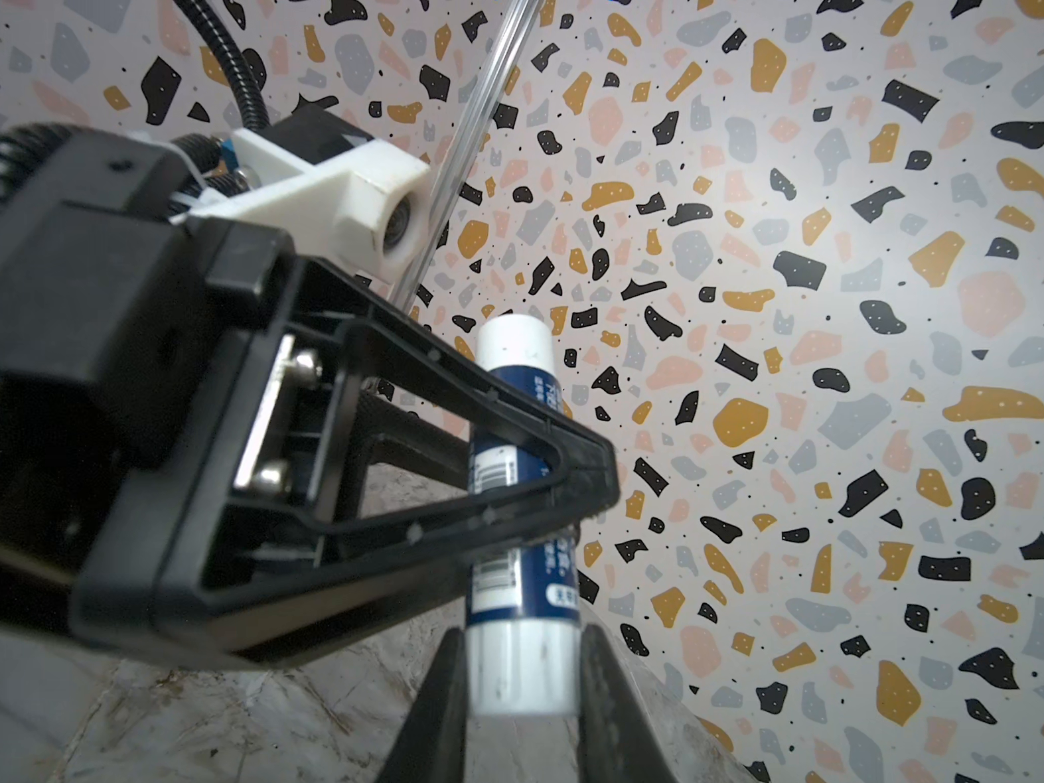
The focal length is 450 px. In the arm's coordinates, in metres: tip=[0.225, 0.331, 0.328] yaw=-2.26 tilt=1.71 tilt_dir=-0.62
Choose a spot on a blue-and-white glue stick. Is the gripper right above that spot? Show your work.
Blue-and-white glue stick: at (522, 598)
Where the gripper would land: (518, 649)
Offset right in the picture ≈ -0.006 m
Offset up in the picture ≈ -0.001 m
Picture right, in the arm's axes = (cos(yaw), sin(yaw)) = (cos(-2.26), sin(-2.26)) = (-0.636, -0.772)
Picture up, in the arm's axes = (-sin(yaw), cos(yaw)) = (0.772, -0.636)
Move = offset right × picture right + offset up × picture up = -0.006 × (-0.636, -0.772) + (-0.001) × (0.772, -0.636) = (0.003, 0.005) m
New position = tip + move = (0.225, 0.331) + (0.003, 0.005) = (0.228, 0.336) m
Length of the move = √(0.003² + 0.005²) = 0.006 m
Lined up (within 0.02 m)? 0.006 < 0.02, so yes
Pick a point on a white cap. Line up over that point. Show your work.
White cap: at (514, 341)
Where the gripper would land: (518, 649)
Offset right in the picture ≈ -0.026 m
Offset up in the picture ≈ 0.046 m
Picture right, in the arm's axes = (cos(yaw), sin(yaw)) = (cos(-2.26), sin(-2.26)) = (-0.636, -0.772)
Picture up, in the arm's axes = (-sin(yaw), cos(yaw)) = (0.772, -0.636)
Move = offset right × picture right + offset up × picture up = -0.026 × (-0.636, -0.772) + 0.046 × (0.772, -0.636) = (0.052, -0.009) m
New position = tip + move = (0.225, 0.331) + (0.052, -0.009) = (0.277, 0.322) m
Length of the move = √(0.052² + (-0.009)²) = 0.053 m
Already lined up (within 0.02 m)? 0.053 ≥ 0.02, so no
